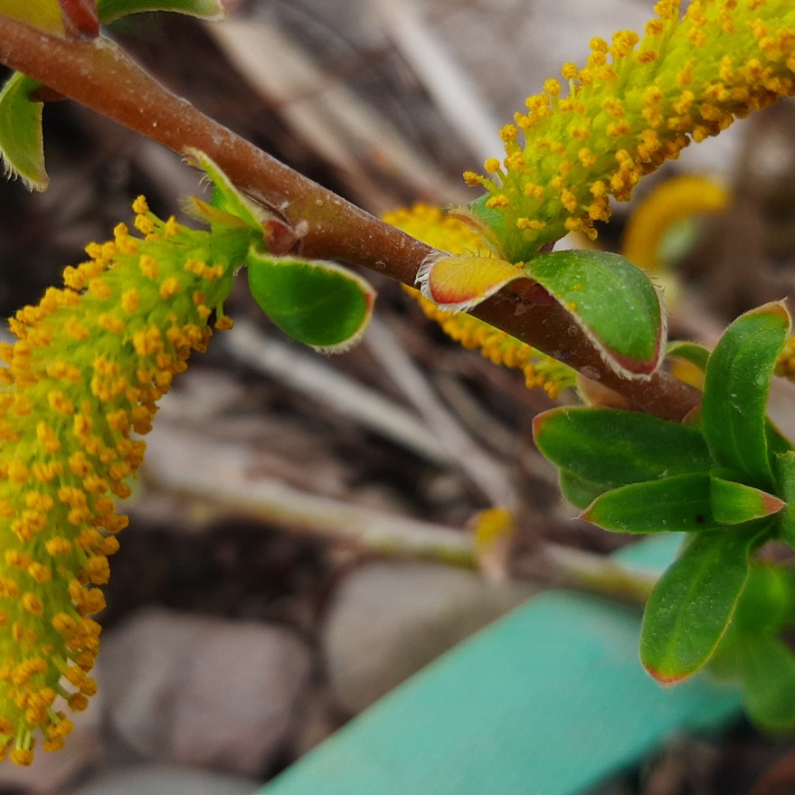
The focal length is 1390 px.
Find the depth of the red-tinged leaf tip located at <464, 279>. Give it in centimeters. Roughly is fine. Answer in a sentence. The depth is 9 cm.
Which is closer to the camera if you compare the gray stone located at <203, 690> and the pollen-covered stamen located at <70, 472>? Answer in a sentence. The nearer one is the pollen-covered stamen.
